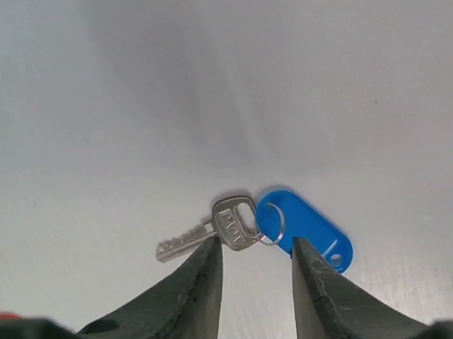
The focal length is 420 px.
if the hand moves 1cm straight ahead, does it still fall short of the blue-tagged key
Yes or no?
yes
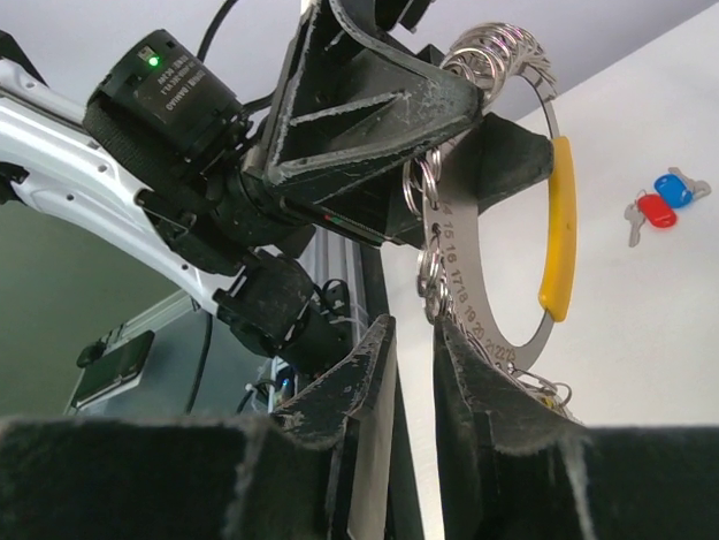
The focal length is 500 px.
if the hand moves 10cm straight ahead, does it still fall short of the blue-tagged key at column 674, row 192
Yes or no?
yes
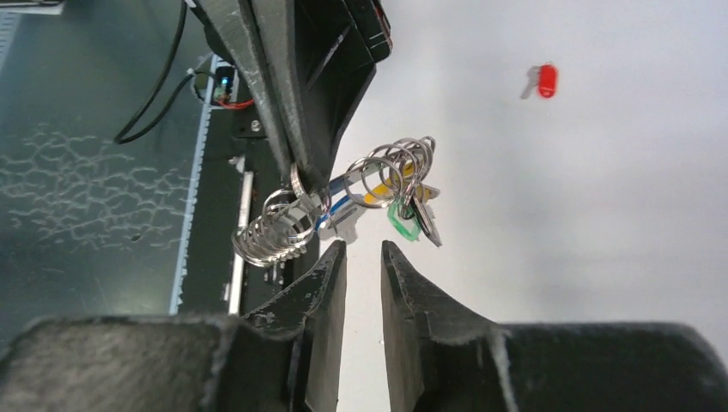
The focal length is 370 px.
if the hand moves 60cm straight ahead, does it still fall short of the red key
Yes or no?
no
